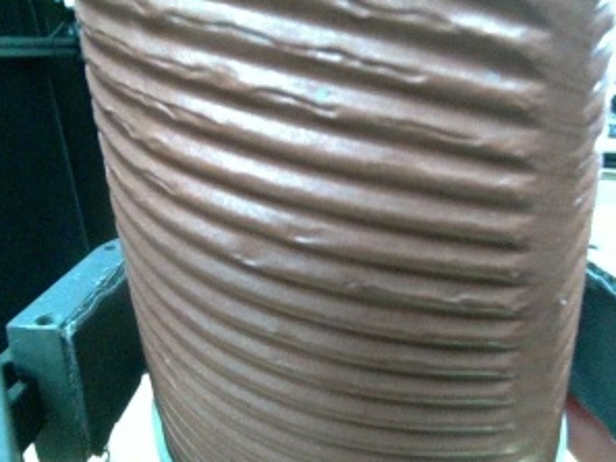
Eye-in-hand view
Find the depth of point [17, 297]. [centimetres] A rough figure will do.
105 cm
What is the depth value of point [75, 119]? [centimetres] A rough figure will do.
114 cm
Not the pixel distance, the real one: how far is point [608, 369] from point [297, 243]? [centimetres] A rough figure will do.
6 cm
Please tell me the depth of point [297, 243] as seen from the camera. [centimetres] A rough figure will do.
5 cm
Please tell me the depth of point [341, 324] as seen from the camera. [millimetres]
52 mm
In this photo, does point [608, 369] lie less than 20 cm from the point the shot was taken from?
yep
